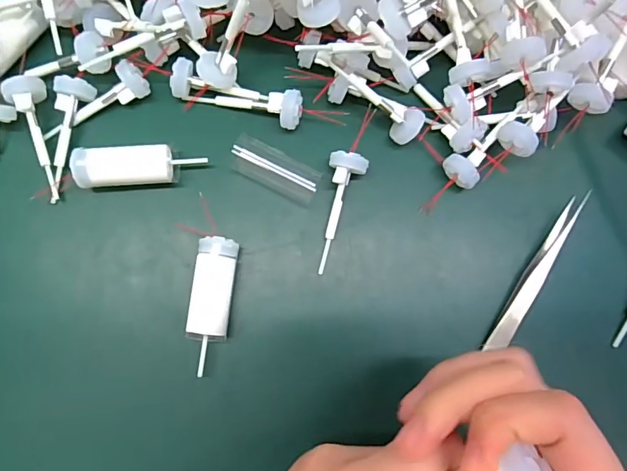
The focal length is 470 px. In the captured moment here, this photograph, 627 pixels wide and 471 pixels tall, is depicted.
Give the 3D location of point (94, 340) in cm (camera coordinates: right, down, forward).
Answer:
(-12.0, 5.8, 25.7)

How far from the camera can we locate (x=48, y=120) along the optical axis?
262mm

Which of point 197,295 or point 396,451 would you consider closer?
point 396,451

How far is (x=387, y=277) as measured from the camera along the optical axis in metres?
0.26

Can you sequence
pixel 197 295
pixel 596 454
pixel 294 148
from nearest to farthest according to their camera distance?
pixel 596 454, pixel 197 295, pixel 294 148

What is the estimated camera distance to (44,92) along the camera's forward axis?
0.848ft

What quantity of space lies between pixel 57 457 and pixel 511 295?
0.26m

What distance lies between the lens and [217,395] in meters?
0.25

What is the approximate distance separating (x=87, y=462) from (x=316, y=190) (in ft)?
0.61

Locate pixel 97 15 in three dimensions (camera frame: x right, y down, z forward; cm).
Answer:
(-11.7, -11.9, 25.3)

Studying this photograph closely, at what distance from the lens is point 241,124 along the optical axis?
0.27m

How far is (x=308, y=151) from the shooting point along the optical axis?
26.4 centimetres

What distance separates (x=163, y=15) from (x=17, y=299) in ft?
0.56

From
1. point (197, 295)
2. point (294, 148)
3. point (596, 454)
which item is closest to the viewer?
point (596, 454)

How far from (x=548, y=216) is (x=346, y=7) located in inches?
6.27

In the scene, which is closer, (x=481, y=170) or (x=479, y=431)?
(x=479, y=431)

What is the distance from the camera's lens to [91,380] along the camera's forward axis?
9.95 inches

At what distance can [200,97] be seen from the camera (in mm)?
263

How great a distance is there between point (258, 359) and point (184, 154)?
121mm

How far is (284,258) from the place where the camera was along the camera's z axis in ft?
0.84

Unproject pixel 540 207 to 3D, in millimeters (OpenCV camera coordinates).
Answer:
(130, -16, 269)

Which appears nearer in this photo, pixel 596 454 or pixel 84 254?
pixel 596 454
